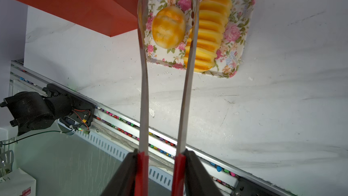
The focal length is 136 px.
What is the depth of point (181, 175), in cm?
8.2
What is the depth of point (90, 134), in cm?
43.1
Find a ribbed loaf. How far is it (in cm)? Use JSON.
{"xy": [209, 30], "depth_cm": 25.2}
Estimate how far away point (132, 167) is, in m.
0.081
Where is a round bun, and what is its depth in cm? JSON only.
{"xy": [169, 26], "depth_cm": 27.0}
